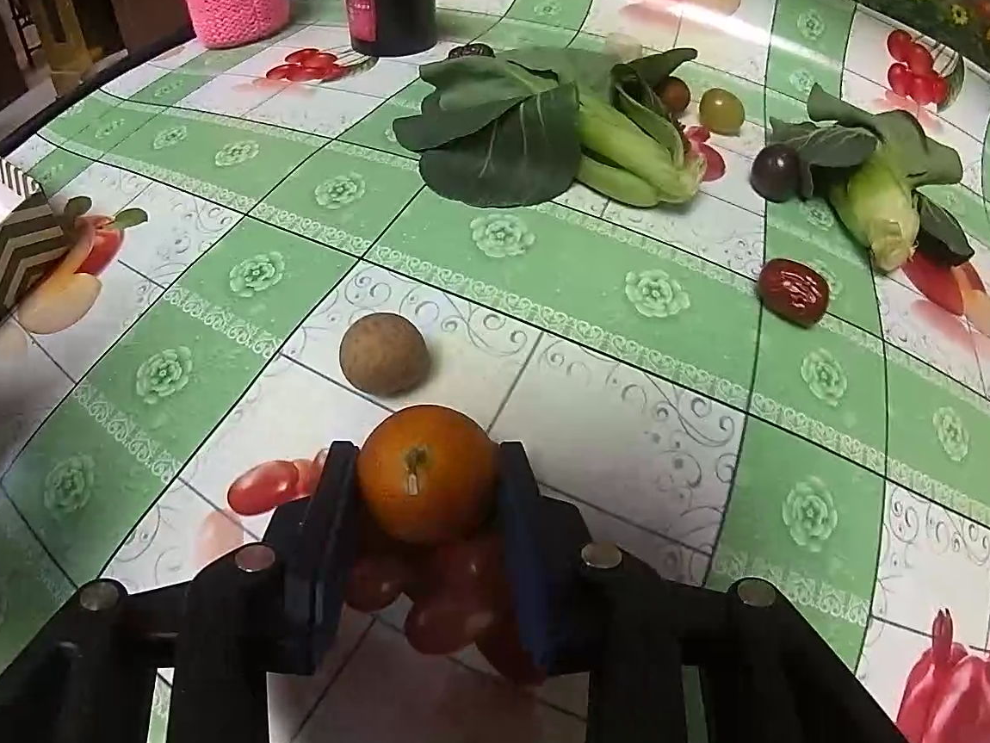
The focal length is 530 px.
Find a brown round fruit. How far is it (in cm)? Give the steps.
Position in the image: (385, 351)
Edges: (351, 324), (416, 388)
Apparent size = sqrt((416 - 351)^2 + (388 - 324)^2) = 91 px
Real size ≈ 2.5 cm
Distance = focal length * real size / apparent size = 530 * 2.5 / 91 = 14.6 cm
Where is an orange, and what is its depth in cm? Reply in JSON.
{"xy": [427, 484], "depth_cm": 9.8}
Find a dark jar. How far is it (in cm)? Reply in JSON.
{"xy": [392, 3], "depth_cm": 27.5}
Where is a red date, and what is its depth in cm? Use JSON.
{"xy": [793, 293], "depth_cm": 14.5}
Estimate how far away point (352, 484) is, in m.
0.104
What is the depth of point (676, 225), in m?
0.189
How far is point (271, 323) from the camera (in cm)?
16.6
